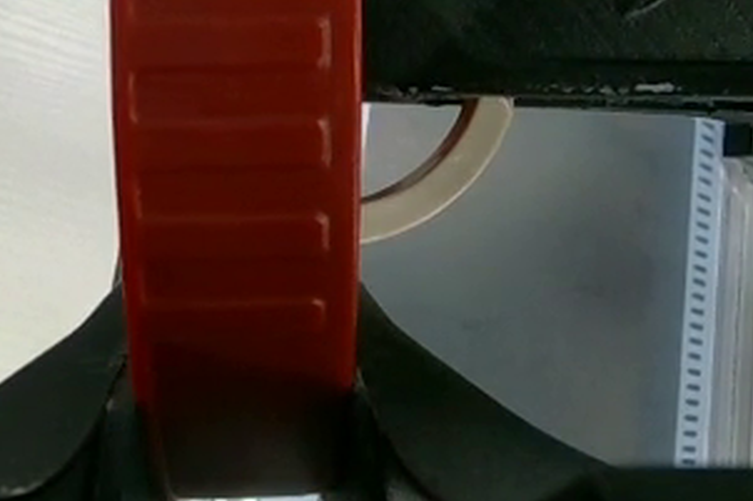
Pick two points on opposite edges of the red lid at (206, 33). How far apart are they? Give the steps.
Actual size ≈ 1.9 cm
Edge pixels: (113, 33), (357, 33)
Size in the image = 357 − 113 = 244 px
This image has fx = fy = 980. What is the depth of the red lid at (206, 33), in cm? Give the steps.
Distance from the camera = focal length × actual size ÷ size in the image = 980 × 1.9 ÷ 244 = 7.6 cm
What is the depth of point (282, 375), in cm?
8.6
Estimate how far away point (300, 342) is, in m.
0.084
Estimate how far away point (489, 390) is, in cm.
57.8
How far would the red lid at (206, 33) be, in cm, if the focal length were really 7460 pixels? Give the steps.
Distance from the camera = focal length × actual size ÷ size in the image = 7460 × 1.9 ÷ 244 = 58.1 cm
